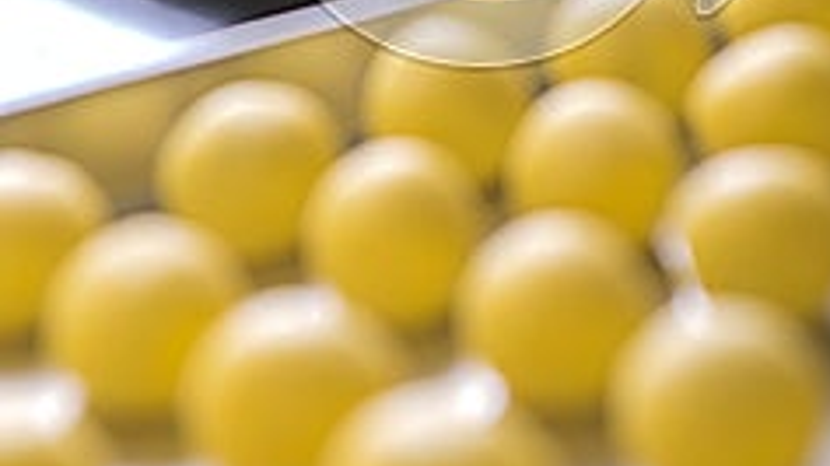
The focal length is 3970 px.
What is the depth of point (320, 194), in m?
0.60
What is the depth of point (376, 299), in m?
0.59
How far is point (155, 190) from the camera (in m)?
0.62
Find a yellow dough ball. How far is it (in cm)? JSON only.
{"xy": [281, 387], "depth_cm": 55.7}
